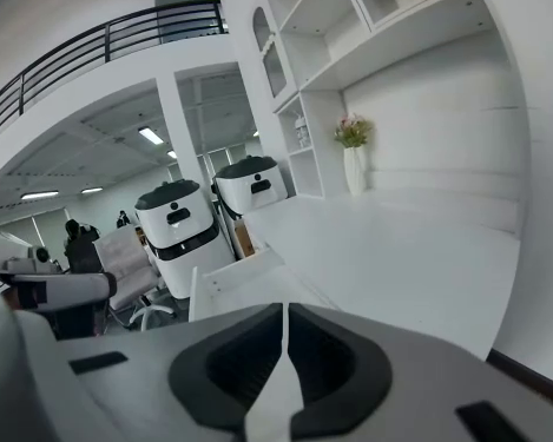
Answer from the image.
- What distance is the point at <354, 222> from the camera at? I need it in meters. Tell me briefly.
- The point at <354, 222> has a depth from the camera of 0.516 m.
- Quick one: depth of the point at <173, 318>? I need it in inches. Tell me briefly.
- Relative to the camera, the point at <173, 318> sits at a depth of 56.0 in.
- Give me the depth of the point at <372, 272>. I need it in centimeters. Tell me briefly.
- Measured from the camera, the point at <372, 272> is 30.0 cm away.
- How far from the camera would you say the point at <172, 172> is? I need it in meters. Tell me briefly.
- Looking through the camera, the point at <172, 172> is about 4.822 m away.
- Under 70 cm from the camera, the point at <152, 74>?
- No.
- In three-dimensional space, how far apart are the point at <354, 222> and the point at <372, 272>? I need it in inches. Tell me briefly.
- The straight-line distance between the point at <354, 222> and the point at <372, 272> is 9.6 in.
